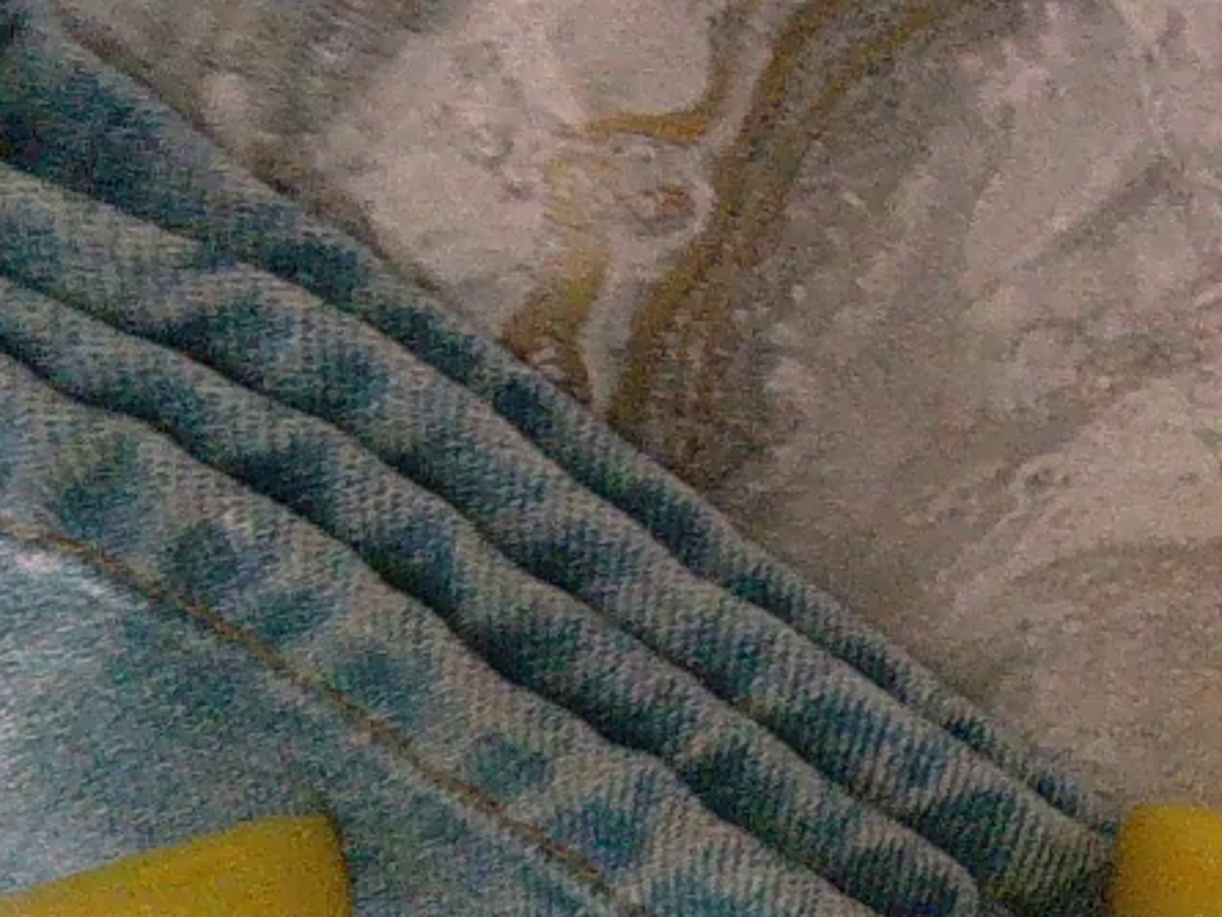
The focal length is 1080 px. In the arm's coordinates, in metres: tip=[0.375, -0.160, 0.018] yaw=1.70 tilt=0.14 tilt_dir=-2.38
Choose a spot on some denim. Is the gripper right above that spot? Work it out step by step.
Denim: at (221, 542)
Going straight down, the gripper lands at: (735, 860)
Offset right in the image ≈ -0.036 m
Offset up in the image ≈ 0.034 m
Image right, in the arm's axes = (cos(yaw), sin(yaw)) = (cos(1.70), sin(1.70)) = (-0.129, 0.992)
Image up, in the arm's axes = (-sin(yaw), cos(yaw)) = (-0.992, -0.129)
Move = offset right × image right + offset up × image up = -0.036 × (-0.129, 0.992) + 0.034 × (-0.992, -0.129) = (-0.029, -0.040) m
New position = tip + move = (0.375, -0.160) + (-0.029, -0.040) = (0.346, -0.200) m
Length of the move = √((-0.029)² + (-0.040)²) = 0.049 m
Lined up (within 0.02 m)? 0.049 ≥ 0.02, so no
